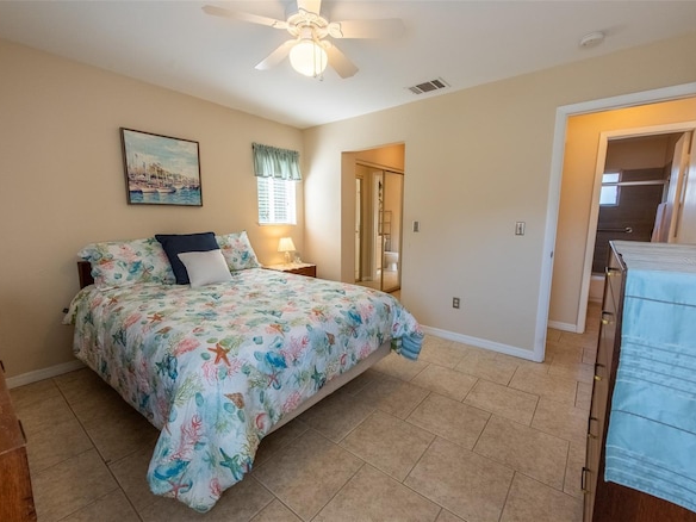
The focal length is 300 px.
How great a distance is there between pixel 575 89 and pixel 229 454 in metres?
3.33

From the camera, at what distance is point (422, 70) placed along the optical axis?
100 inches

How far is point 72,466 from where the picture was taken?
5.12 ft

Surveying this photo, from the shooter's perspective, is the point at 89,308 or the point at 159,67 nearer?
the point at 89,308

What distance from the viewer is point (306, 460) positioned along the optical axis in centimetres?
163

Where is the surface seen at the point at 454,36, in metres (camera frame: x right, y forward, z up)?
(0.72, 2.06, 1.52)

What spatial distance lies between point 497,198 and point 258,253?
2.80 m

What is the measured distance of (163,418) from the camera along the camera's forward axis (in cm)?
143

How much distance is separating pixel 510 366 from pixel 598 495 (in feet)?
6.61

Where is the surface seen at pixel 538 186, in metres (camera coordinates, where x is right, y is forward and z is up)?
(1.64, 2.63, 0.64)

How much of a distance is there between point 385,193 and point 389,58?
278 centimetres

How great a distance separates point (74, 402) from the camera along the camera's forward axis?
210cm

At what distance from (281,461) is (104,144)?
288 cm

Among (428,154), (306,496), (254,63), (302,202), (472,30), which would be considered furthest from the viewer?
(302,202)

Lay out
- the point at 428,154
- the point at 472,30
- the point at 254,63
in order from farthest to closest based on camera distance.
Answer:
the point at 428,154 → the point at 254,63 → the point at 472,30

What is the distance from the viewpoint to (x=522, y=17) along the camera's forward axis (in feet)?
6.13

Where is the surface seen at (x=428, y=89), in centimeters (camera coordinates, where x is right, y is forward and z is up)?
(77, 293, 165)

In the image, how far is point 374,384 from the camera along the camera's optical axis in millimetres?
2378

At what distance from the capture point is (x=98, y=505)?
1.35 meters

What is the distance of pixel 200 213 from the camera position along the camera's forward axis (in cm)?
329

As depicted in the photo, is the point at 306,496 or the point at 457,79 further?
the point at 457,79

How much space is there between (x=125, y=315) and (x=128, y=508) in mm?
977
